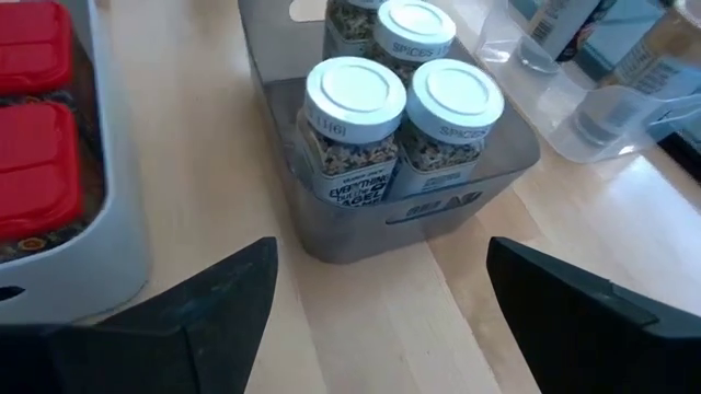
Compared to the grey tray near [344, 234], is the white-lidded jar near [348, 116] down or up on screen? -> up
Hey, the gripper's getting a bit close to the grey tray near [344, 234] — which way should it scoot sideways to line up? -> left
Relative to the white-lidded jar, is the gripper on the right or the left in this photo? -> right
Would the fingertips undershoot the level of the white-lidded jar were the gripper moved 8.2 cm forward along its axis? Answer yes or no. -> no
